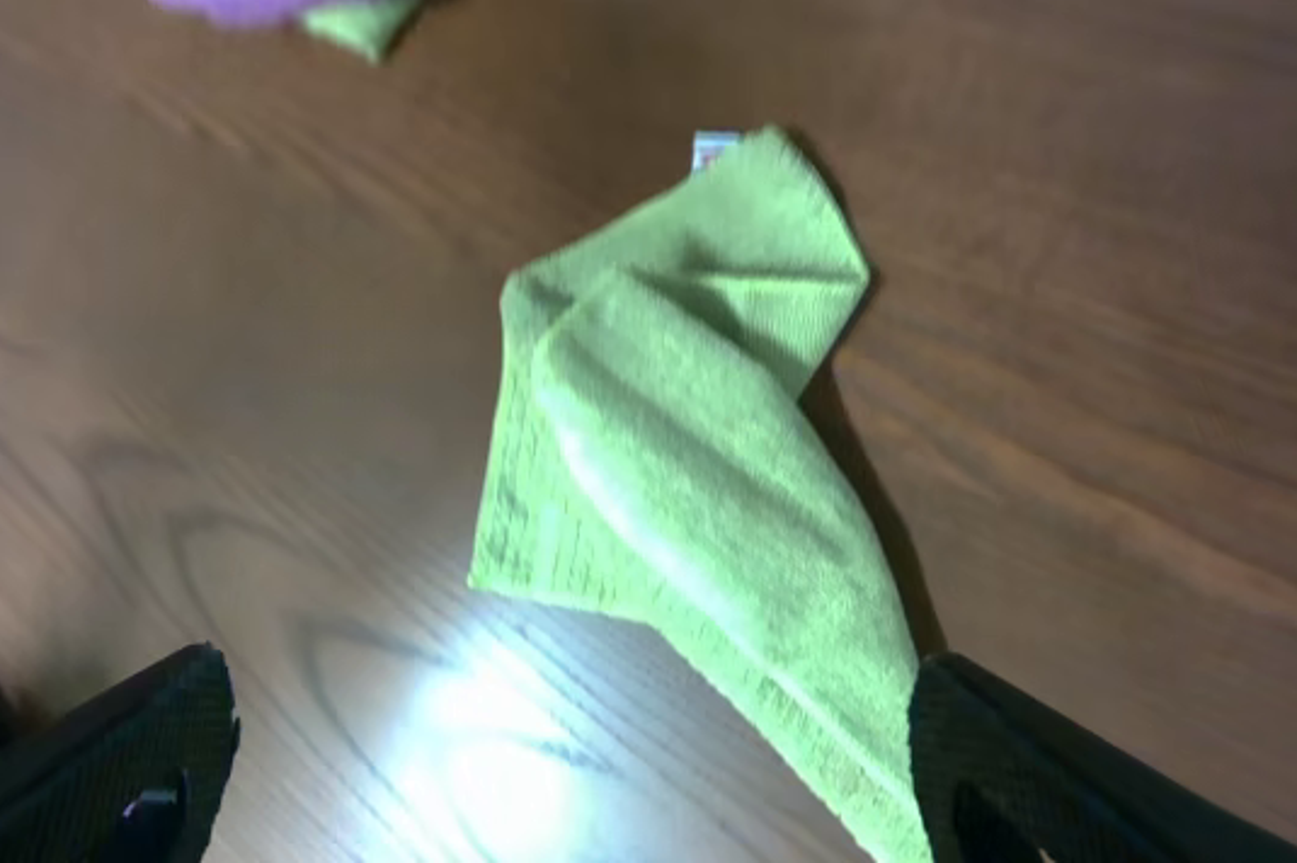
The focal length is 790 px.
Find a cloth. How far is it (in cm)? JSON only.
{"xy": [675, 519], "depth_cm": 31.2}
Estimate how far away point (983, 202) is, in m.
0.33
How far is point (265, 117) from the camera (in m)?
0.49
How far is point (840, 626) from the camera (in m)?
0.31
